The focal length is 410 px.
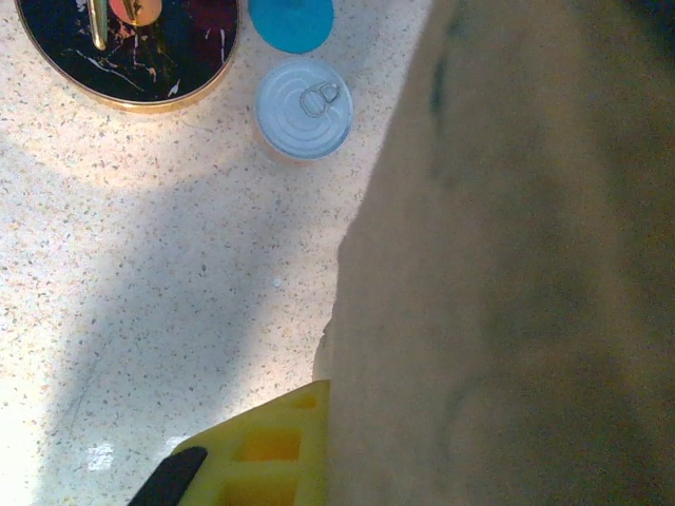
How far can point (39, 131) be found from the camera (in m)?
0.309

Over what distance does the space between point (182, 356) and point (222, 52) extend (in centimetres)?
25.2

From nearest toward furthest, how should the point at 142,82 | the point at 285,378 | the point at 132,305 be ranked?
the point at 142,82, the point at 132,305, the point at 285,378

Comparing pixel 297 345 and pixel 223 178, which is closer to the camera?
pixel 223 178

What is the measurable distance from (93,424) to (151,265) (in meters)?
0.138

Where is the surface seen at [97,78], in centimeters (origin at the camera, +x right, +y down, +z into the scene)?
(-17.6, -12.8, 29.8)

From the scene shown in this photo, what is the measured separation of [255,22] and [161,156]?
139 millimetres

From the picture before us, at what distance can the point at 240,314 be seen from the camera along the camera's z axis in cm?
36.1

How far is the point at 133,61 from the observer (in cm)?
30.5

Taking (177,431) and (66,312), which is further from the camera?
(177,431)

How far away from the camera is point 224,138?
34.7 cm

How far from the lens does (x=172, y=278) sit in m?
0.343

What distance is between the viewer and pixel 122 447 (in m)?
0.340

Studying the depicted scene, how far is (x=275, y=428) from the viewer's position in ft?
0.231

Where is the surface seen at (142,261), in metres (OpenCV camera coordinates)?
(-0.160, 0.008, 0.335)

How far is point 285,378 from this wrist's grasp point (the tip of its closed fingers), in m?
0.299

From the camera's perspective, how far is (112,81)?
0.302 meters

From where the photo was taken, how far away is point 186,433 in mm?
354

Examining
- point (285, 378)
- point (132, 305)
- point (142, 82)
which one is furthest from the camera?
point (285, 378)

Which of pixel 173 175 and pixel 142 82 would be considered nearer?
pixel 142 82

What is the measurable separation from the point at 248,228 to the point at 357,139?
0.129 meters

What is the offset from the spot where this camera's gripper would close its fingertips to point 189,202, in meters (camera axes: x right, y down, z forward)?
(-0.125, -0.076, 0.250)

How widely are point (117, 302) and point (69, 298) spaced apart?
3.5cm

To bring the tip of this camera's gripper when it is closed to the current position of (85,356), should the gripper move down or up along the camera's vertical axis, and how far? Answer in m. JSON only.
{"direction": "down", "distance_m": 0.050}

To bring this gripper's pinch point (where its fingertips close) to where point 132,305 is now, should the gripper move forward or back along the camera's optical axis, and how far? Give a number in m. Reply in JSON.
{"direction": "forward", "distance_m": 0.242}

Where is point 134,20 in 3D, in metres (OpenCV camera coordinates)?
(-0.151, -0.172, 0.302)

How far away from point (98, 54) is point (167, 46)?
4.8cm
